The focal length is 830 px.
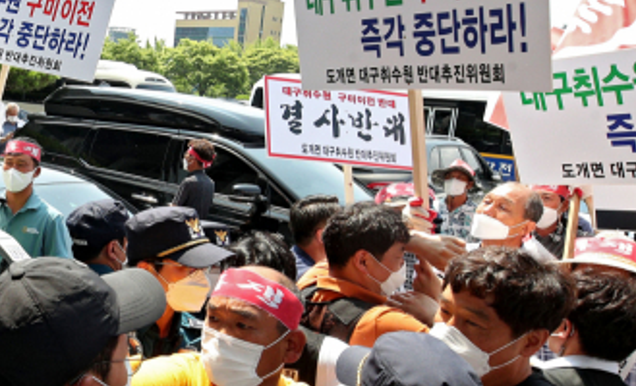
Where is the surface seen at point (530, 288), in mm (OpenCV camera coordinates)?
(645, 295, 2591)

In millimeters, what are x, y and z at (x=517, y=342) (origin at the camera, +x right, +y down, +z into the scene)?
(599, 455, 2548)

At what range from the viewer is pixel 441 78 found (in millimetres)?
4112

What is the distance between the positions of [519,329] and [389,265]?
907 millimetres

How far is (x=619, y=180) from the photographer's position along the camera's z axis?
12.9ft

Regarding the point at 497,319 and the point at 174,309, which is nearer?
the point at 497,319

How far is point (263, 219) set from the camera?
26.9 feet

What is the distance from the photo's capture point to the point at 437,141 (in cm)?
1266

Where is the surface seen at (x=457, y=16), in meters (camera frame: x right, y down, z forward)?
(0.65, -0.83, 4.10)

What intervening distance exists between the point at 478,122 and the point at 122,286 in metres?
15.2

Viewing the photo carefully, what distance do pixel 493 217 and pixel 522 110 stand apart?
36.9 inches

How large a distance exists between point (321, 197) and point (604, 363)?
84.1 inches

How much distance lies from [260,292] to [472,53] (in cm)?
213

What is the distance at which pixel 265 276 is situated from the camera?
239cm

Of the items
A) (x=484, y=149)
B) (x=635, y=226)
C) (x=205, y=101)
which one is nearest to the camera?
(x=635, y=226)

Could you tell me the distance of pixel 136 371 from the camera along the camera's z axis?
2343mm

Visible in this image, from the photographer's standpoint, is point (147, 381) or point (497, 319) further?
point (497, 319)

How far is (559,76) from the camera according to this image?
4192 mm

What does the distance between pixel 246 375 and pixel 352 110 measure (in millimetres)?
4197

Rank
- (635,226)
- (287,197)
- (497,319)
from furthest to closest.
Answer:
(287,197)
(635,226)
(497,319)

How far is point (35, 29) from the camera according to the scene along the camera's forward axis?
6072 millimetres

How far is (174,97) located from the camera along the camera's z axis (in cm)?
993

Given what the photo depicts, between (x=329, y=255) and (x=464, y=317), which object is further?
(x=329, y=255)
